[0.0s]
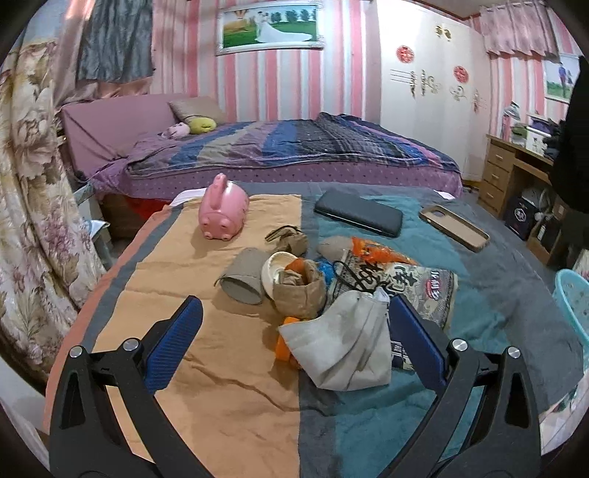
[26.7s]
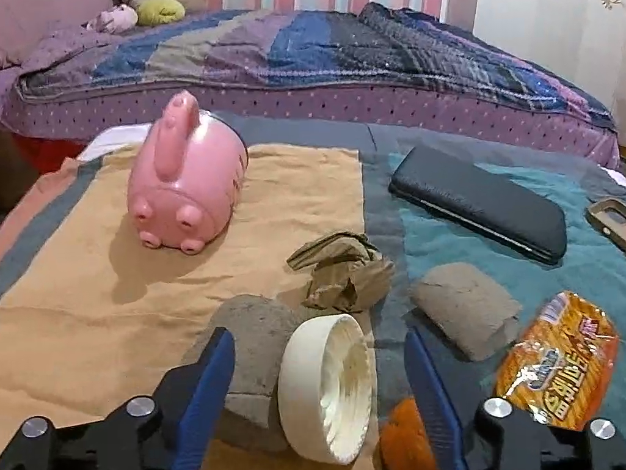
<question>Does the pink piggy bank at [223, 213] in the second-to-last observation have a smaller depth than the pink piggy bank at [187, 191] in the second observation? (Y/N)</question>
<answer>N</answer>
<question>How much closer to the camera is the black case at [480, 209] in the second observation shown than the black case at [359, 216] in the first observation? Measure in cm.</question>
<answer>9.5 cm</answer>
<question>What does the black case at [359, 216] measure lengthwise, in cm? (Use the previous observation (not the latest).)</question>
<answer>Approx. 15.4 cm</answer>
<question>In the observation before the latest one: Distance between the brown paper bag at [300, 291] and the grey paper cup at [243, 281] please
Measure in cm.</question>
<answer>Approx. 6.4 cm</answer>
